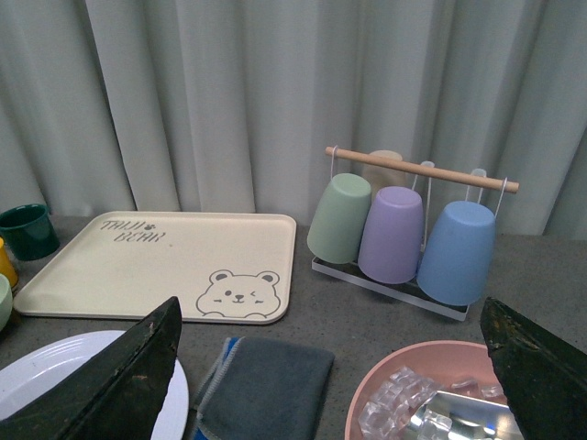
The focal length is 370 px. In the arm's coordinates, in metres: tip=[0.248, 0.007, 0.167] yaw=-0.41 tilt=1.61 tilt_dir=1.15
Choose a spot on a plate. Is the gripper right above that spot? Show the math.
Plate: pixel (38, 371)
Going straight down, the gripper lands: below the image
Gap right in the image ≈ -0.290 m
Gap up in the image ≈ 0.193 m
Image right, in the arm's axes = (cos(yaw), sin(yaw)) = (cos(-0.41), sin(-0.41)) = (0.917, -0.399)
Image up, in the arm's axes = (-sin(yaw), cos(yaw)) = (0.399, 0.917)
Move = gap right × image right + gap up × image up = -0.290 × (0.917, -0.399) + 0.193 × (0.399, 0.917) = (-0.189, 0.293) m
Target = tip + move = (0.248, 0.007) + (-0.189, 0.293) = (0.059, 0.300) m
Length of the move = √((-0.189)² + 0.293²) = 0.349 m
Lined up (within 0.02 m)? 0.349 ≥ 0.02, so no
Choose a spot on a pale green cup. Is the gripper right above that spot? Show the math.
Pale green cup: pixel (335, 234)
Going straight down, the gripper lands: below the image
Gap right in the image ≈ 0.042 m
Gap up in the image ≈ 0.343 m
Image right, in the arm's axes = (cos(yaw), sin(yaw)) = (cos(-0.41), sin(-0.41)) = (0.917, -0.399)
Image up, in the arm's axes = (-sin(yaw), cos(yaw)) = (0.399, 0.917)
Move = gap right × image right + gap up × image up = 0.042 × (0.917, -0.399) + 0.343 × (0.399, 0.917) = (0.175, 0.298) m
Target = tip + move = (0.248, 0.007) + (0.175, 0.298) = (0.423, 0.305) m
Length of the move = √(0.175² + 0.298²) = 0.346 m
Lined up (within 0.02 m)? 0.346 ≥ 0.02, so no
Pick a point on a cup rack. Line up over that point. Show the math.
Cup rack: pixel (408, 292)
Going straight down, the gripper lands: below the image
Gap right in the image ≈ 0.142 m
Gap up in the image ≈ 0.320 m
Image right, in the arm's axes = (cos(yaw), sin(yaw)) = (cos(-0.41), sin(-0.41)) = (0.917, -0.399)
Image up, in the arm's axes = (-sin(yaw), cos(yaw)) = (0.399, 0.917)
Move = gap right × image right + gap up × image up = 0.142 × (0.917, -0.399) + 0.320 × (0.399, 0.917) = (0.258, 0.237) m
Target = tip + move = (0.248, 0.007) + (0.258, 0.237) = (0.506, 0.244) m
Length of the move = √(0.258² + 0.237²) = 0.350 m
Lined up before moving (within 0.02 m)? 0.350 ≥ 0.02, so no
